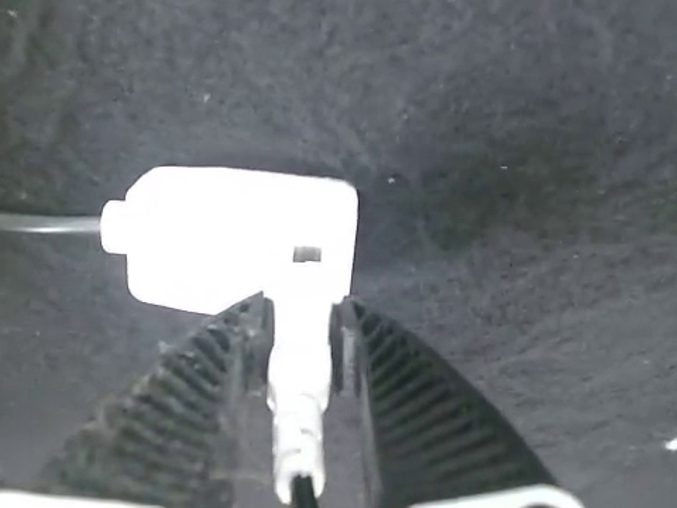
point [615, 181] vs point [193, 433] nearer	Point [193, 433].
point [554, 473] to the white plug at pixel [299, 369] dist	131 millimetres.
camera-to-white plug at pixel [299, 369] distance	119 millimetres.
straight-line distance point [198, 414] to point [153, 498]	16 millimetres.
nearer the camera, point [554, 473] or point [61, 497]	Point [61, 497].
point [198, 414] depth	95 millimetres.
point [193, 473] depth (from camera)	84 millimetres.
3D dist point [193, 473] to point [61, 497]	16 millimetres.
